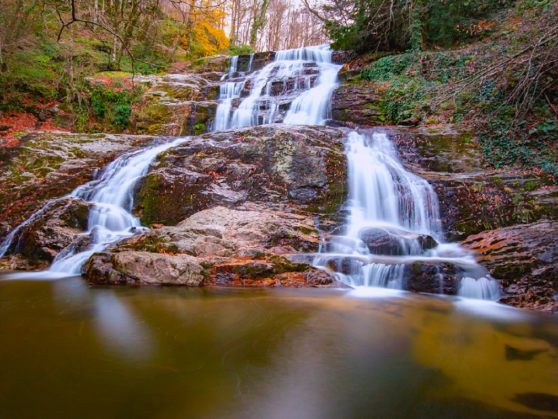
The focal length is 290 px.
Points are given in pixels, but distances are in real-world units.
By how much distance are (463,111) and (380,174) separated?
410 centimetres

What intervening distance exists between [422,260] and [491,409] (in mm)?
3316

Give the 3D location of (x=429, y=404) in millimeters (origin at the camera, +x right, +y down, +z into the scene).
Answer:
(1057, 1367, 2017)

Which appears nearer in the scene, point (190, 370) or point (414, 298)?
point (190, 370)

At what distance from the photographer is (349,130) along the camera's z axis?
9.27 m

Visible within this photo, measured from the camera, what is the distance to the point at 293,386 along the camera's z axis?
222cm

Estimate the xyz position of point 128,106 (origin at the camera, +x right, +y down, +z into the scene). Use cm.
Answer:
(-655, -447, 1265)

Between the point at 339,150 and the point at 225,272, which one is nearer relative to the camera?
the point at 225,272

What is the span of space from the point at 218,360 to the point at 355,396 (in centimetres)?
117

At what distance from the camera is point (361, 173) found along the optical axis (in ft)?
24.7

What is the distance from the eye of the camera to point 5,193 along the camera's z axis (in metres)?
7.15

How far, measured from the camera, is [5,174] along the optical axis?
24.8 feet

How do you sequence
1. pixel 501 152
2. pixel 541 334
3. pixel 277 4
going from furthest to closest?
1. pixel 277 4
2. pixel 501 152
3. pixel 541 334

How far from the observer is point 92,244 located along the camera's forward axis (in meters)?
6.05

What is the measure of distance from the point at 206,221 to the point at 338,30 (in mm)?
12826

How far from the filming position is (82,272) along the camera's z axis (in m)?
5.28

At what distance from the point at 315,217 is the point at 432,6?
12094 mm

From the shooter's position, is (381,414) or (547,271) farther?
(547,271)

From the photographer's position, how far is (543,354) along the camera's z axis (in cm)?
274

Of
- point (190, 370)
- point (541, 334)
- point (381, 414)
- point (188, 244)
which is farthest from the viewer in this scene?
point (188, 244)

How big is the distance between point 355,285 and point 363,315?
4.19 ft

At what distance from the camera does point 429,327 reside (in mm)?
3319

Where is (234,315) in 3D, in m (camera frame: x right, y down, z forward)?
(-0.55, 1.31, 3.59)
